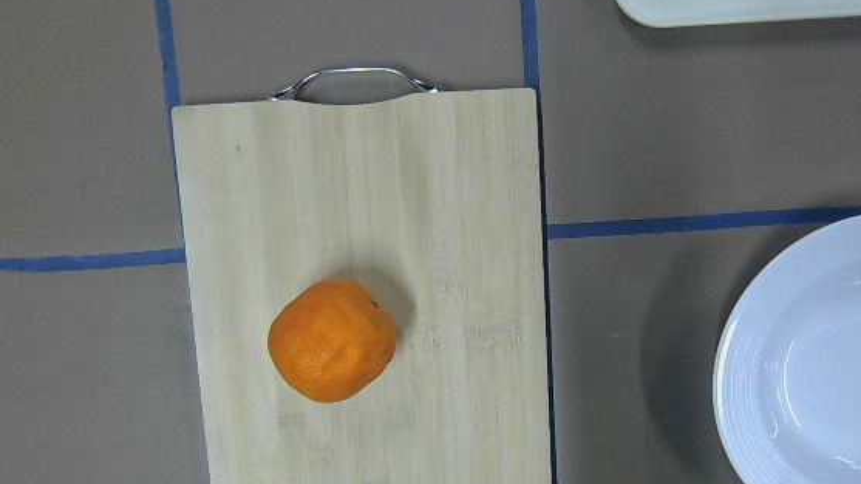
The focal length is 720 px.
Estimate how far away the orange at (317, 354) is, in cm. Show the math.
Actual size ≈ 7.1 cm
Edge pixels: (288, 384), (373, 299)
Apparent size = √((373 - 288)² + (384 - 299)²) = 120 px
Depth = focal length · actual size / apparent size = 720 · 7.1 / 120 = 42.6 cm
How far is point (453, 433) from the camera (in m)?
0.495
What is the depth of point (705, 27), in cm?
46.5
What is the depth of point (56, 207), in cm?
48.9
